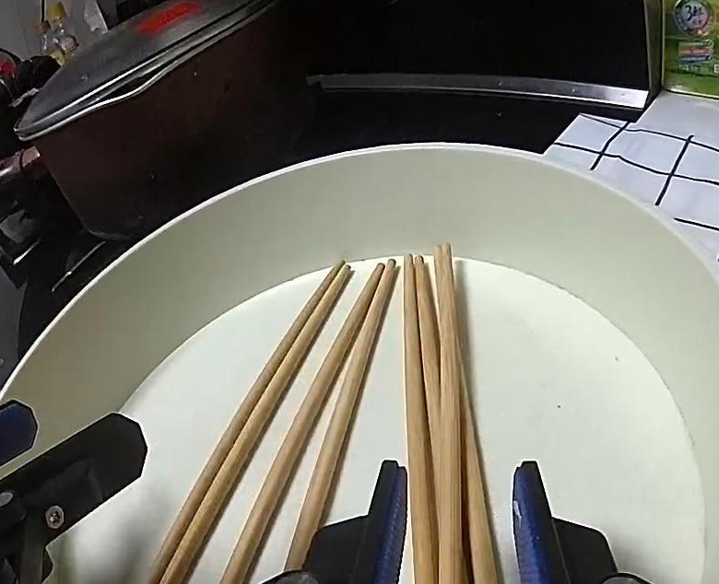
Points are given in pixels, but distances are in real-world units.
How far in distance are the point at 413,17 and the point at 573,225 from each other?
370 mm

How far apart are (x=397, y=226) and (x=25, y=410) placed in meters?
0.18

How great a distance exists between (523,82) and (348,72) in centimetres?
21.3

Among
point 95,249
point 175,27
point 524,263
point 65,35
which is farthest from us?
point 65,35

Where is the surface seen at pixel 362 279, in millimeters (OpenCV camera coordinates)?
(1, -6, 275)

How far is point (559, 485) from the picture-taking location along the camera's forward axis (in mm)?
166

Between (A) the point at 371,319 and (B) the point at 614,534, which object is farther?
(A) the point at 371,319

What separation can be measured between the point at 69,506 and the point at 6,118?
486 mm

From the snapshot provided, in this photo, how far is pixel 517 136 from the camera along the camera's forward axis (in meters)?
0.40

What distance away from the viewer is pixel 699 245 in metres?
0.15

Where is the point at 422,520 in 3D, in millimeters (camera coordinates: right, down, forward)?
(19, 72, 168)

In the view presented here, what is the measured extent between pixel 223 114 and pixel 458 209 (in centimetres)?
14.3

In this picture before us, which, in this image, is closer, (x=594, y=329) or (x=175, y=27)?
(x=594, y=329)

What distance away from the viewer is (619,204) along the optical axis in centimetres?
17.9

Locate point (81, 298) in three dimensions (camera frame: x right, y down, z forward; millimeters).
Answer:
(-134, 0, 249)

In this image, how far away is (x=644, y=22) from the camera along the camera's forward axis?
34.9 cm

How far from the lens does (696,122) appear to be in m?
0.35

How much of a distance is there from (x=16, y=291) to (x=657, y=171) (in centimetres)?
58.5

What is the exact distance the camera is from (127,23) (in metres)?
0.30

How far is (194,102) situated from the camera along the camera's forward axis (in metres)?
0.28

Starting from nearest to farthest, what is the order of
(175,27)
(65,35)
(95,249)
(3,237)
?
(175,27)
(95,249)
(3,237)
(65,35)

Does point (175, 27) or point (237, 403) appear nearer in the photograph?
point (237, 403)

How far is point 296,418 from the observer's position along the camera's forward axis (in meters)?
0.22
